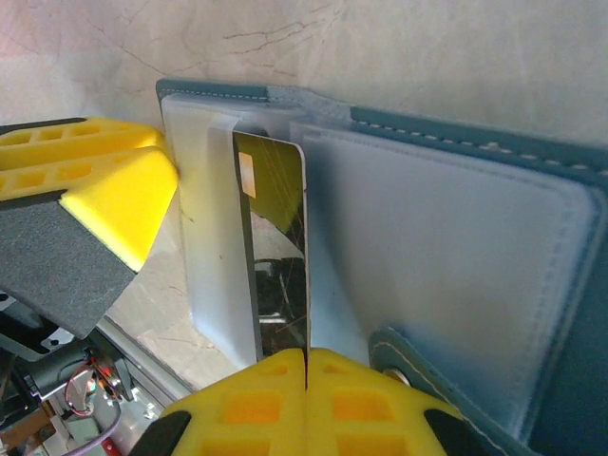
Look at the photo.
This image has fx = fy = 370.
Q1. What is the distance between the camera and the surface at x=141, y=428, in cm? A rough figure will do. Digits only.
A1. 45

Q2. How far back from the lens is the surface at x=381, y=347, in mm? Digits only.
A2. 93

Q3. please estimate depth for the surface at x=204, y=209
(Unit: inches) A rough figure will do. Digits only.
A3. 5

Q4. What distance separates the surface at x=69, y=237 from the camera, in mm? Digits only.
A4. 111

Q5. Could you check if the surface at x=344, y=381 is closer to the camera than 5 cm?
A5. No.

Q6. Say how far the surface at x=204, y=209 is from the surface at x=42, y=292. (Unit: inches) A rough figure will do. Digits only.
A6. 2

